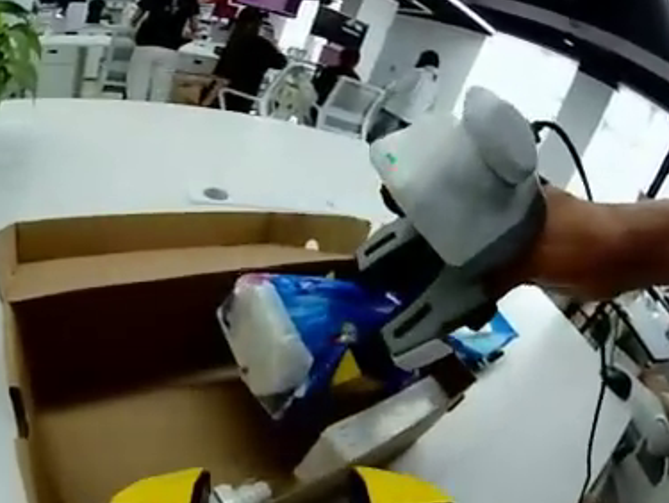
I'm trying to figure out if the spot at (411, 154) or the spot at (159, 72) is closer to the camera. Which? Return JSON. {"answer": "spot at (411, 154)"}
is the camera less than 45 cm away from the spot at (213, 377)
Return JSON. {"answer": true}
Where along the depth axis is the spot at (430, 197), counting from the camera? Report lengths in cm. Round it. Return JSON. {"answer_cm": 16}
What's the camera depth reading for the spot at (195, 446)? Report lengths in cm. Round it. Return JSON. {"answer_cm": 22}
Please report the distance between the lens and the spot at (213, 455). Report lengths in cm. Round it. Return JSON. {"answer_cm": 22}
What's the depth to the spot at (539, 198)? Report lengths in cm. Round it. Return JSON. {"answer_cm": 16}
